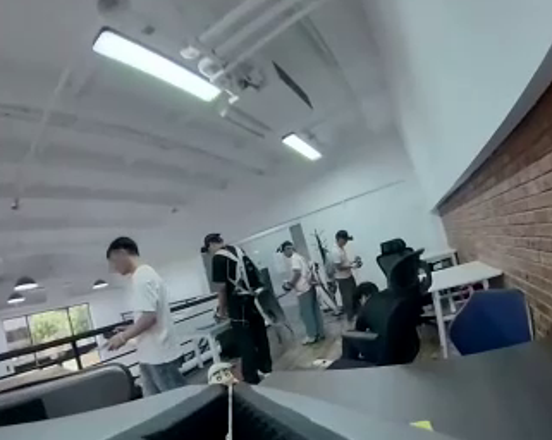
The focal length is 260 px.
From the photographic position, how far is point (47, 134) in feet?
8.750

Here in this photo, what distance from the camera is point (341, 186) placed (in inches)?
228.34

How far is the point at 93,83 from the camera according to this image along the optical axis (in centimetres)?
225.8

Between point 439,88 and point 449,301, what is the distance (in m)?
1.485

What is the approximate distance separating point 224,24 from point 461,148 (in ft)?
5.630

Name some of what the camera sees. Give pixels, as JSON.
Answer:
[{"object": "book", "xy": [423, 427]}]

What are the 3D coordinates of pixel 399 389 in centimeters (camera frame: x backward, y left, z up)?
(-65.1, -38.2, -47.7)

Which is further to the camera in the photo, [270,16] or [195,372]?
[195,372]

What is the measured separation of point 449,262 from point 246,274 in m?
3.585

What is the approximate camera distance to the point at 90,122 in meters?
2.647

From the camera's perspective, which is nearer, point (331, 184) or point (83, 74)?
point (83, 74)

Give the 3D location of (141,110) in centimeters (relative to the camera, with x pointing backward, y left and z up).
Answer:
(-300.4, 165.9, 145.7)

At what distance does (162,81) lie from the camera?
8.900 feet

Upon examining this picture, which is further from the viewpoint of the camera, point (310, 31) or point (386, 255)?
point (386, 255)

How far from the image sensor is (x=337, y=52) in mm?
2879

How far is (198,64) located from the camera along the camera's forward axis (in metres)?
2.100

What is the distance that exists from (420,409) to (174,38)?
288.9cm

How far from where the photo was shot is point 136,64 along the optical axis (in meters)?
1.740
